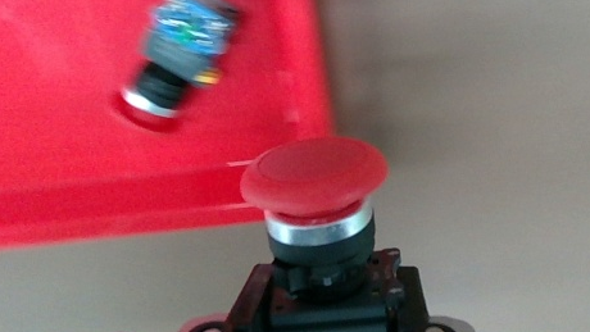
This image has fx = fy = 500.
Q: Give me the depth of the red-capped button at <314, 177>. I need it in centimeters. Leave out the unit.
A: 13.4
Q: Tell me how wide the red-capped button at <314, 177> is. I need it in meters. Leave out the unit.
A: 0.039
